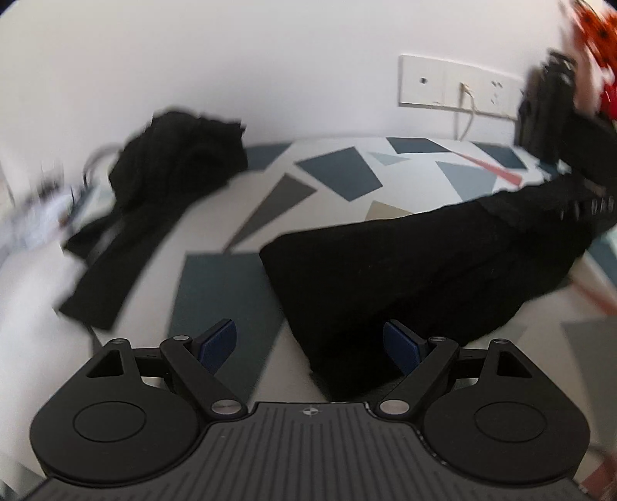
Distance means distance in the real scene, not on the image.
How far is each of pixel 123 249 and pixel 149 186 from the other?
9.0 cm

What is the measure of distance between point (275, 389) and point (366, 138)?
43.1 cm

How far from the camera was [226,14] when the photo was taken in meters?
0.315

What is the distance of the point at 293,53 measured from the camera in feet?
1.232

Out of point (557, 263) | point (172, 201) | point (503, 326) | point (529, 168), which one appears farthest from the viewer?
point (529, 168)

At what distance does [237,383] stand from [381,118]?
468mm

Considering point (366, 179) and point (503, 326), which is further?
point (366, 179)

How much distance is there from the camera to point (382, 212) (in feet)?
0.975

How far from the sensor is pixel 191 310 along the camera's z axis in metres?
0.211

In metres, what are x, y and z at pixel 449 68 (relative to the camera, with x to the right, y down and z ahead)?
(0.250, -0.332, 0.391)

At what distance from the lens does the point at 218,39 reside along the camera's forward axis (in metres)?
0.342

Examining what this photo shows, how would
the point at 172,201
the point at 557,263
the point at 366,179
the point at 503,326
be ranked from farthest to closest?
the point at 366,179
the point at 172,201
the point at 557,263
the point at 503,326

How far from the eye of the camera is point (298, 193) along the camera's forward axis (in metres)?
0.331

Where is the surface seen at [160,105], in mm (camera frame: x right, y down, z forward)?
(-255, -253, 399)

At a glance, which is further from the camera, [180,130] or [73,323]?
[180,130]

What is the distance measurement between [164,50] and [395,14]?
0.381 metres

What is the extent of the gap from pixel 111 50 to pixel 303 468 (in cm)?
57.9

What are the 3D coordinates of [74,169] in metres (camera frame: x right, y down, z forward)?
(-0.491, -0.176, 0.432)

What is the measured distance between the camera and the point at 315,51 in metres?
0.376

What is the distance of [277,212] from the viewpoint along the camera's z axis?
30.4 cm

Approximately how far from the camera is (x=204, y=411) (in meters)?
0.059

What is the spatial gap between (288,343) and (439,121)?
1.605 ft

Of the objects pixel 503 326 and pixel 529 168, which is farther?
pixel 529 168
